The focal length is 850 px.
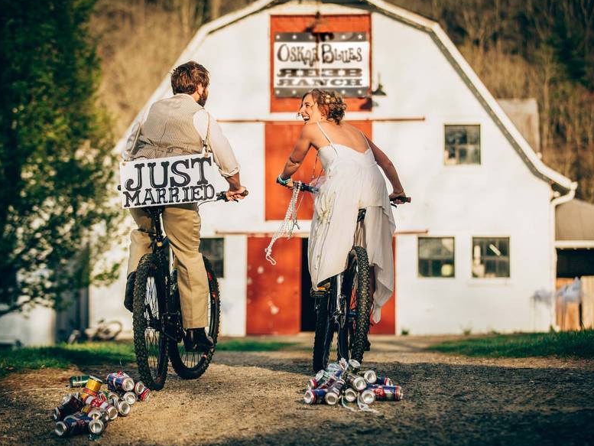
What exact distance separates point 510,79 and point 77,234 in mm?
27172

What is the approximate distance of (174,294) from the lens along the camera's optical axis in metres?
5.52

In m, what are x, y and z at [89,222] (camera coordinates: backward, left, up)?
(-16.32, 3.98, 0.01)

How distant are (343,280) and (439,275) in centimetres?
1651

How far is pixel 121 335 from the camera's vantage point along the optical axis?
2197 centimetres

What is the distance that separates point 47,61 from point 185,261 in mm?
11259

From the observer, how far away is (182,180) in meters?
5.25

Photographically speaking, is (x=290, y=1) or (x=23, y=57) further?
(x=290, y=1)

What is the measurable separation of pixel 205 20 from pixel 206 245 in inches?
784

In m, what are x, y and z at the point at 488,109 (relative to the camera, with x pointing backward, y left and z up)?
(-21.61, -4.88, 2.88)

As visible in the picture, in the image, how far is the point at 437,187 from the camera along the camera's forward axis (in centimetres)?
2182

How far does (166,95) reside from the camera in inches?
834

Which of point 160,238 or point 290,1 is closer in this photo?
point 160,238

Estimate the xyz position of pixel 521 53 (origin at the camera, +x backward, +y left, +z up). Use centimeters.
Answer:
(-4018, -1063, 799)

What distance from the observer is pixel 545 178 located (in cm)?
2171

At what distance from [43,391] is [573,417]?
3.37 meters

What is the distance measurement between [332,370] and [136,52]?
36.0 metres

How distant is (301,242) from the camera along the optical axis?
2173cm

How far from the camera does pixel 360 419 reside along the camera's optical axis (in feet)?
13.7

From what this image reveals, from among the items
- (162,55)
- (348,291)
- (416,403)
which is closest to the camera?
(416,403)

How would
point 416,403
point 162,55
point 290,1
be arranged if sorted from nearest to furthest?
point 416,403 < point 290,1 < point 162,55

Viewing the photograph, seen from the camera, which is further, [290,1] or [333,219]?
[290,1]

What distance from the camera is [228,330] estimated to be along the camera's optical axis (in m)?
21.4
